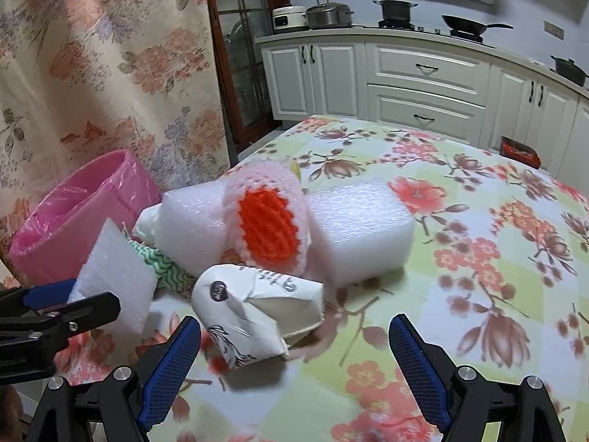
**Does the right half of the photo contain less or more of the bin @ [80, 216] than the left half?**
less

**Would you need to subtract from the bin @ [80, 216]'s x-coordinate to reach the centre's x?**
no

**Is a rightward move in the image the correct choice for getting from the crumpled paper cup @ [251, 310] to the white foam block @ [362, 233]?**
yes

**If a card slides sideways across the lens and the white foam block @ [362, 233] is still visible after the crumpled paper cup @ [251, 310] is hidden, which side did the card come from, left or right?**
left

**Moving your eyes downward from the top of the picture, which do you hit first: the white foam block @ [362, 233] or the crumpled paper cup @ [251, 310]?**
the white foam block

